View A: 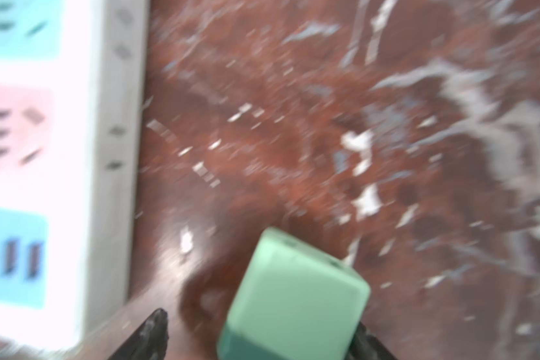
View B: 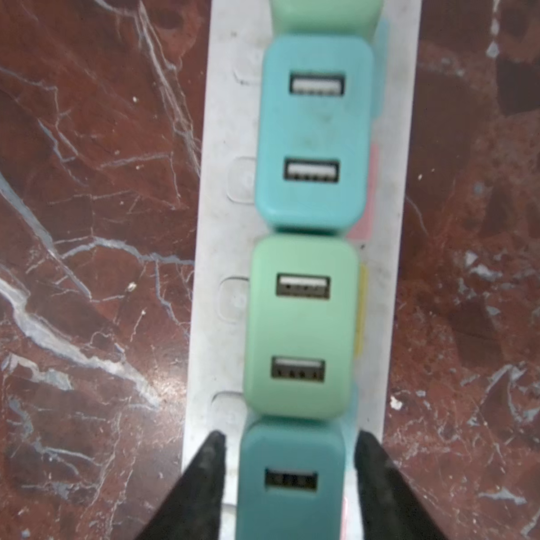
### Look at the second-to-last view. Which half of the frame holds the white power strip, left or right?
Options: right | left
left

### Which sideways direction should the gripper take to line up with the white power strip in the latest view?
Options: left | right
right

